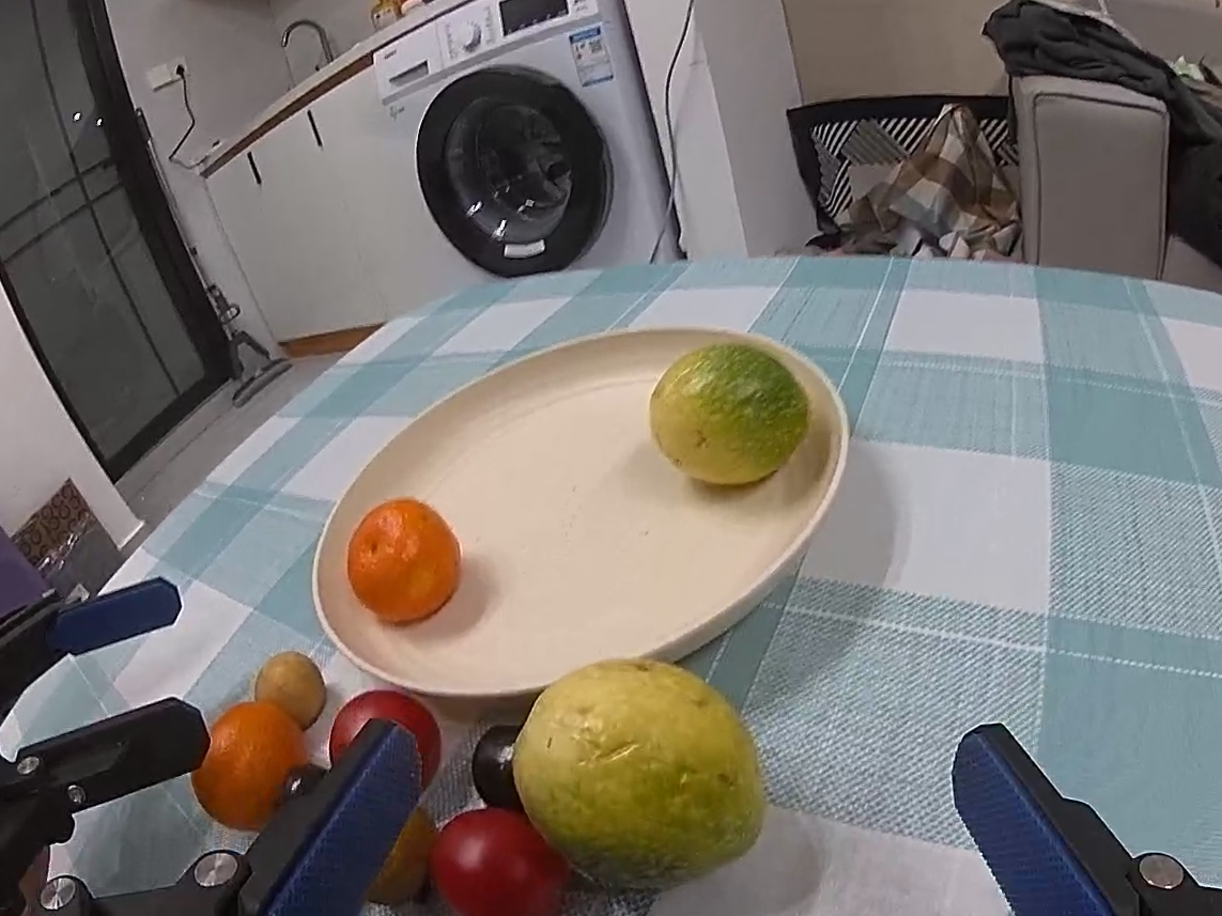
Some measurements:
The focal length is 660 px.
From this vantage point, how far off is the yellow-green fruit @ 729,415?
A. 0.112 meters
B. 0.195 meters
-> B
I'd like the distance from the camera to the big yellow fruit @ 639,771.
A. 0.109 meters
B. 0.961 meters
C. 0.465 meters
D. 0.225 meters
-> A
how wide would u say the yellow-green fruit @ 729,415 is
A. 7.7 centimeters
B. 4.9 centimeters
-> B
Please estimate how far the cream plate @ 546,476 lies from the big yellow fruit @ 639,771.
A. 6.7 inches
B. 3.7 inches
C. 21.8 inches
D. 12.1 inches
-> A
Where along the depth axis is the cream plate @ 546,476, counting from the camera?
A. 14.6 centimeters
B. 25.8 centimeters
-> B
